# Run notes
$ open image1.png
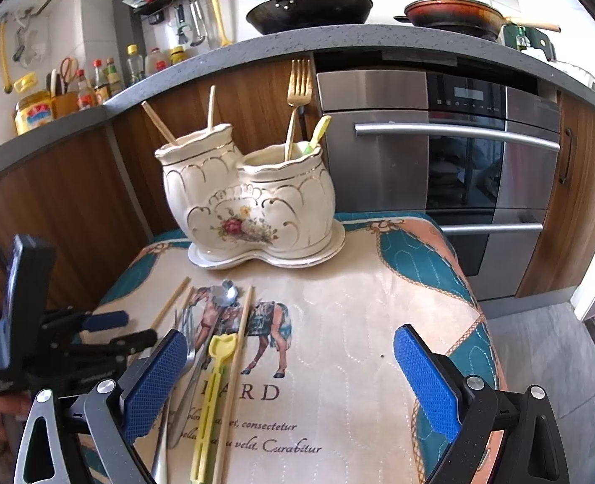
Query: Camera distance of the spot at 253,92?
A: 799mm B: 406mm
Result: B
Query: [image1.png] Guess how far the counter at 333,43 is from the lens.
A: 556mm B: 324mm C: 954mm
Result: B
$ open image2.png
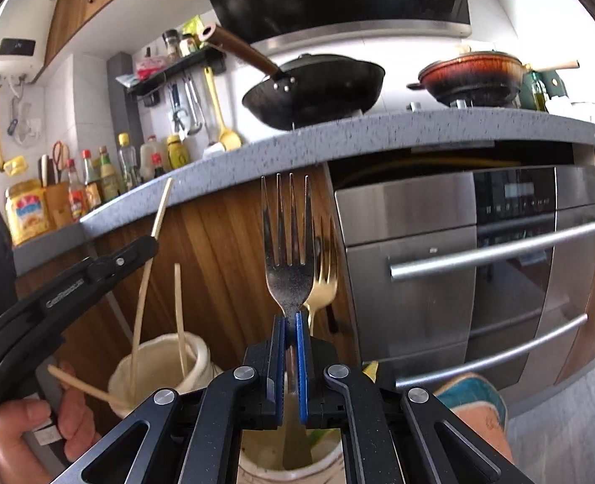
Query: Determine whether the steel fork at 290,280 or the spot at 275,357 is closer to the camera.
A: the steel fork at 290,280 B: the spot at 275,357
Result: B
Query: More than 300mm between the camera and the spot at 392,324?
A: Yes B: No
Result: A
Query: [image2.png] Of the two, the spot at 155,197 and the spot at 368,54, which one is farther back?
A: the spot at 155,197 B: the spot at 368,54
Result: B
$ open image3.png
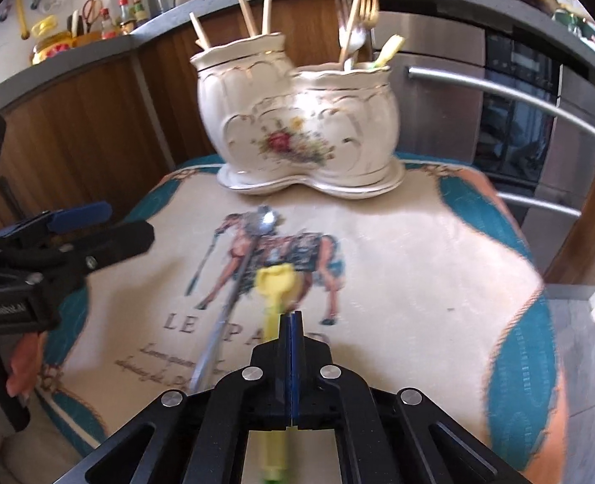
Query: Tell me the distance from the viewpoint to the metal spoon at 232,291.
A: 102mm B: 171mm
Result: B
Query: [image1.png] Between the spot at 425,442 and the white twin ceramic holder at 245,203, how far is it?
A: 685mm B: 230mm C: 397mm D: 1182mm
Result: B
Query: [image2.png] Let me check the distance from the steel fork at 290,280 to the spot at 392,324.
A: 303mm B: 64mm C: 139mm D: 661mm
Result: A
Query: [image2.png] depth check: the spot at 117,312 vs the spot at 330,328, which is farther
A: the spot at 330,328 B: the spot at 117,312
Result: B
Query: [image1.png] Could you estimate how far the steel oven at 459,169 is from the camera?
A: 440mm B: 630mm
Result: A
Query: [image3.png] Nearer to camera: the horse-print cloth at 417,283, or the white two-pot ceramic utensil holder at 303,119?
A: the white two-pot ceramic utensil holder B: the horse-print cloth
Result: B
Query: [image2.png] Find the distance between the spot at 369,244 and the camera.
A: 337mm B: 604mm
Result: A
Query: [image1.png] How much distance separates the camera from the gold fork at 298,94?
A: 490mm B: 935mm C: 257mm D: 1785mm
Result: C
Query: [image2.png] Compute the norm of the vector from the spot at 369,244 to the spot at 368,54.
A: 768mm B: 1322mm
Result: A
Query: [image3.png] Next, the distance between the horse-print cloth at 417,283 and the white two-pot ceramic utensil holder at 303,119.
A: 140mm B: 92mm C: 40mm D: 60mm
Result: A
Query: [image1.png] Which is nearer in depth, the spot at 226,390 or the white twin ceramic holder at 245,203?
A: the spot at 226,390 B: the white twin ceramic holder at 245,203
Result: A
